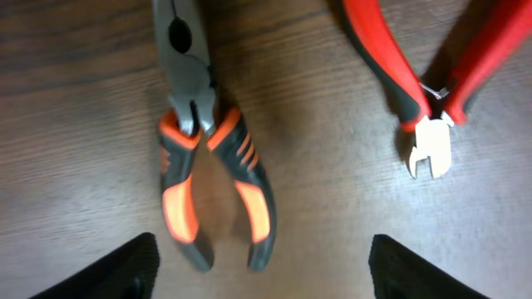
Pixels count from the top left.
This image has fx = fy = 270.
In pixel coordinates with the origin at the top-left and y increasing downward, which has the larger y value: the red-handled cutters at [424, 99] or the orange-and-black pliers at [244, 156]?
the orange-and-black pliers
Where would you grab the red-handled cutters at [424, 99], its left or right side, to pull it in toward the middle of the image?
left
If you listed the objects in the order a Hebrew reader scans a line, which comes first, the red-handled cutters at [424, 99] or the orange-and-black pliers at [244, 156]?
the red-handled cutters
